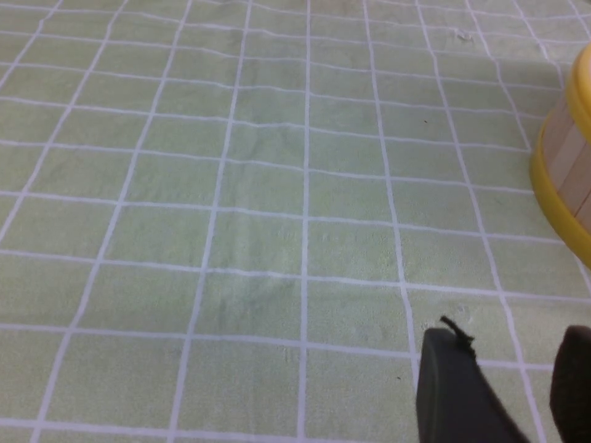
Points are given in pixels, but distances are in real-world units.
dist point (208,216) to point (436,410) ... 21 cm
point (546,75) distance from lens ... 42 cm
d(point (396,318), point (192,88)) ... 20 cm
